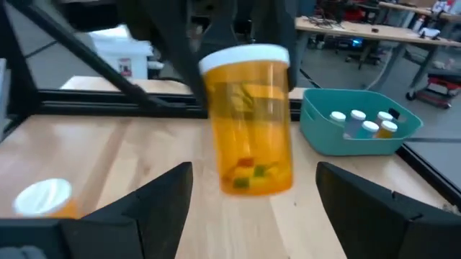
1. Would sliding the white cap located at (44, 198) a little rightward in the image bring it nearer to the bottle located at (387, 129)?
yes
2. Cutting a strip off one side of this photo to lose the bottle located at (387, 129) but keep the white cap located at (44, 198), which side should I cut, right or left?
right
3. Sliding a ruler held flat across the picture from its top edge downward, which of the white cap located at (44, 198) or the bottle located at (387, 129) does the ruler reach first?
the bottle
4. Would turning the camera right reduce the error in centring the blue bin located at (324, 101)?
yes
